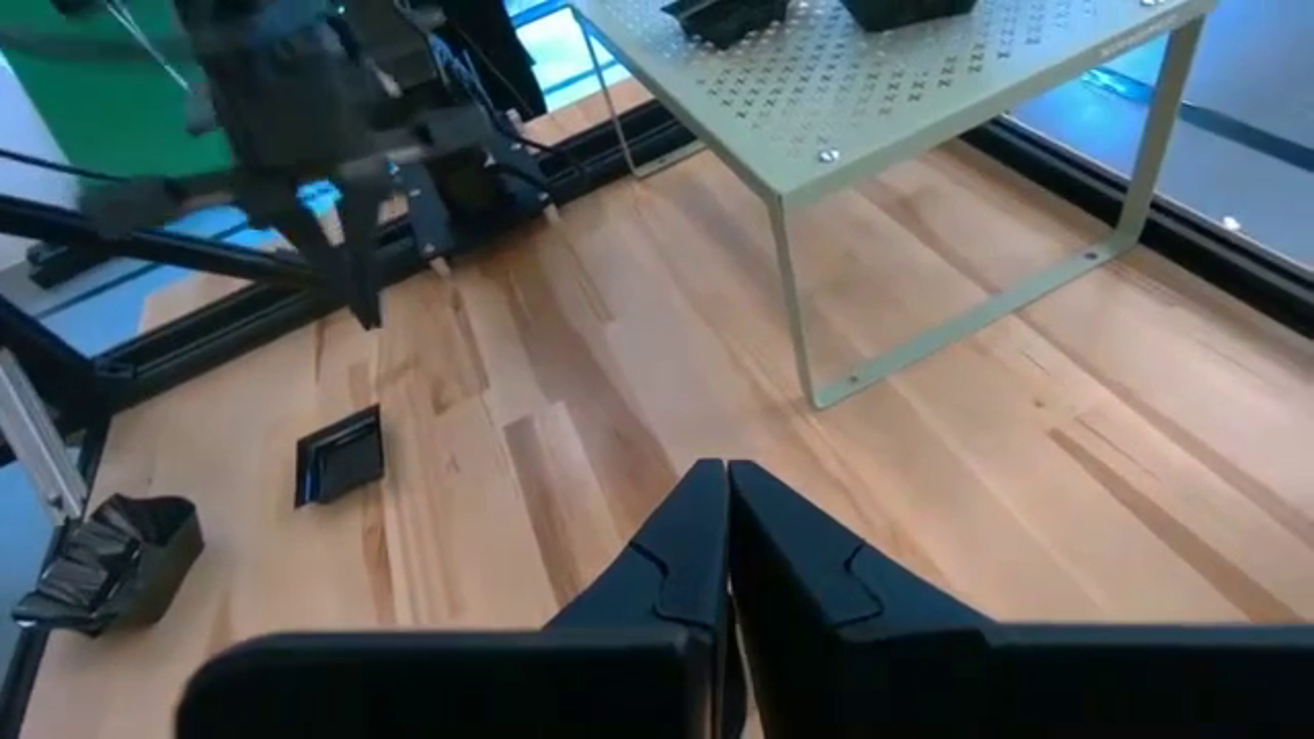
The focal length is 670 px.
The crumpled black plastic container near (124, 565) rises 0.037 m from the table.
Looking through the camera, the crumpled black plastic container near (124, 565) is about 0.404 m away.
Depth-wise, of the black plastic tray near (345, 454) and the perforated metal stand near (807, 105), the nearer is the perforated metal stand.
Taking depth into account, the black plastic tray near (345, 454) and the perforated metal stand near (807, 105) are 0.365 m apart.
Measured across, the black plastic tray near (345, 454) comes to 0.059 m.
